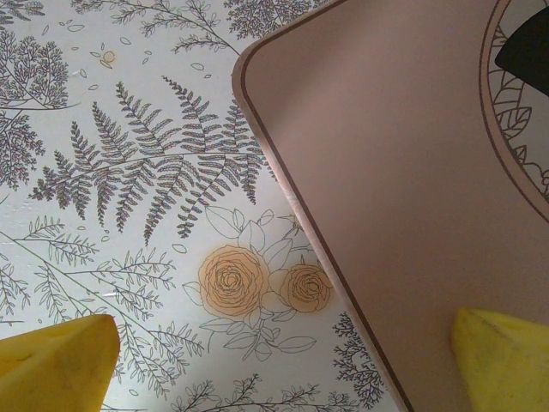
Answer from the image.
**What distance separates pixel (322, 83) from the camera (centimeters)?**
About 9.9 cm.

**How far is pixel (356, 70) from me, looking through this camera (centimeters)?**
About 9.9 cm.

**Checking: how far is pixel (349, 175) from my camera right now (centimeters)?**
About 9.5 cm.

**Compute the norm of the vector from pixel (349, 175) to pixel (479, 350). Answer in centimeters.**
About 5.5 cm.

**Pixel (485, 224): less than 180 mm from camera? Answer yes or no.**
Yes.

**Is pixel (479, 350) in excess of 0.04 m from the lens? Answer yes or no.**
Yes.

